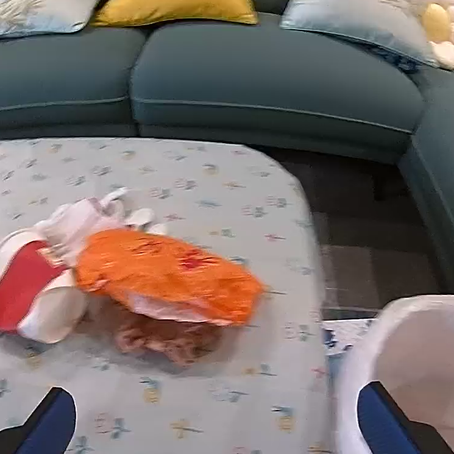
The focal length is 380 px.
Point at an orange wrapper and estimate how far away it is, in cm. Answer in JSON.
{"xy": [159, 276], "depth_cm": 25.8}
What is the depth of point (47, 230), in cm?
30.7
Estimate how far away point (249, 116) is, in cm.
79.0
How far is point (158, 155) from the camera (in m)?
0.42
